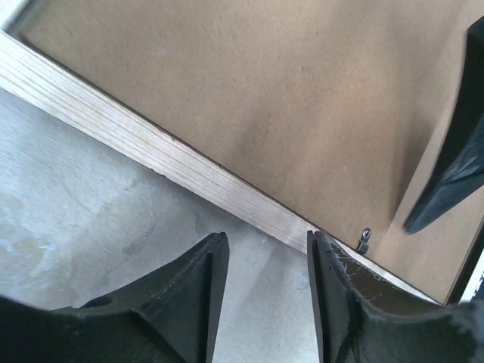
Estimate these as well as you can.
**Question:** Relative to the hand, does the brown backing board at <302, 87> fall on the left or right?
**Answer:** right

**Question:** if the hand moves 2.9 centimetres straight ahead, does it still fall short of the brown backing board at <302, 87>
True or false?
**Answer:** true

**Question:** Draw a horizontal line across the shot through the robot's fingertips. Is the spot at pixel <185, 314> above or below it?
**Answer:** below

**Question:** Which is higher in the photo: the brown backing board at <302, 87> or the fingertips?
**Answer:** the brown backing board at <302, 87>

